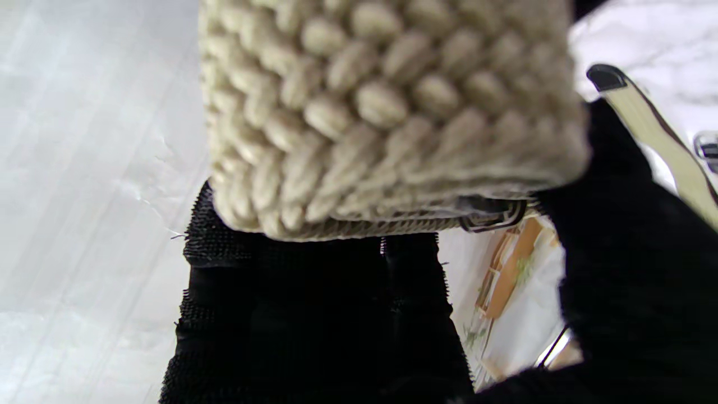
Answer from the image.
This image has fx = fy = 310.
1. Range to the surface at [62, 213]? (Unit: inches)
Approximately 12.2 in.
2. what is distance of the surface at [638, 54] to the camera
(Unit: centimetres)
Approximately 28.4 cm.
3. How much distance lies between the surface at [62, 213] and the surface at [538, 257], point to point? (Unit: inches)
I get 49.9 in.
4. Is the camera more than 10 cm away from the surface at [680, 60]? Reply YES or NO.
YES
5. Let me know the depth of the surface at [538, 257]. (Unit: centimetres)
Approximately 110.2 cm.
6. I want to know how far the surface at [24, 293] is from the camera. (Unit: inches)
Close to 11.8 in.
